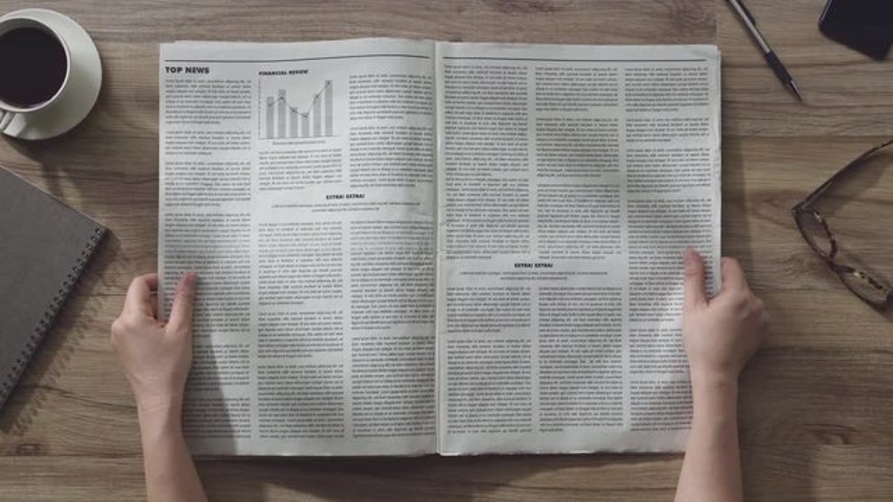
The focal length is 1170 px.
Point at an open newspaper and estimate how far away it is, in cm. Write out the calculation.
Location: (436, 244)
Edges: (159, 244), (716, 240)
Span in pixels = sqrt((716 - 159)^2 + (244 - 240)^2) = 557 px
True span ≈ 57.2 cm
Distance = focal length * true span / span in pixels = 1170 * 57.2 / 557 = 120.2 cm
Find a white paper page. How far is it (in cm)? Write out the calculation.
Location: (304, 243)
Edges: (288, 45), (321, 452)
Span in pixels = sqrt((321 - 288)^2 + (452 - 45)^2) = 408 px
True span ≈ 41.8 cm
Distance = focal length * true span / span in pixels = 1170 * 41.8 / 408 = 119.9 cm
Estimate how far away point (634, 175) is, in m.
1.212
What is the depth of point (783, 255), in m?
1.215
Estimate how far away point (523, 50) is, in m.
1.210
